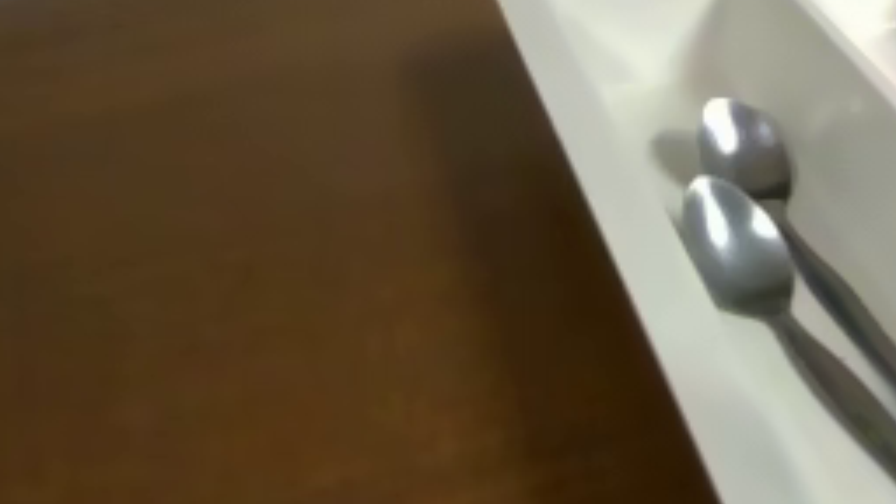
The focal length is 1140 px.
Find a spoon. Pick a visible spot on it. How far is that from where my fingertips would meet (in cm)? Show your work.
Where the fingertips would meet: at (380, 503), depth ≈ 9.5 cm
Spoon: at (733, 239), depth ≈ 32.3 cm
Ahead = object depth - fingertip depth = 32.3 - 9.5 = 22.8 cm
Right of the fingertips ≈ 9.8 cm
Down from the fingertips ≈ 0.6 cm
Distance = sqrt(ahead^2 + right^2 + down^2) = sqrt(22.8^2 + 9.8^2 + 0.6^2) = 24.8 cm
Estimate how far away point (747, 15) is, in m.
0.403
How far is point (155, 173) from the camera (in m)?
0.449
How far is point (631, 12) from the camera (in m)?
0.412
